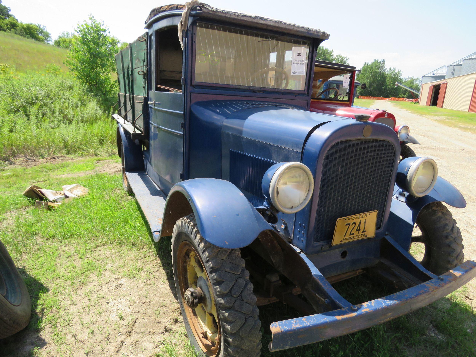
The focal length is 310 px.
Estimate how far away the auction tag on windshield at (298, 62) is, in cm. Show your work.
Edges: (299, 46), (298, 75)
Actual size ≈ 28.0 cm
Size in pixels = √((299 − 298)² + (75 − 46)²) = 29 px
Distance from the camera = focal length × actual size ÷ size in pixels = 310 × 28.0 ÷ 29 = 299.3 cm
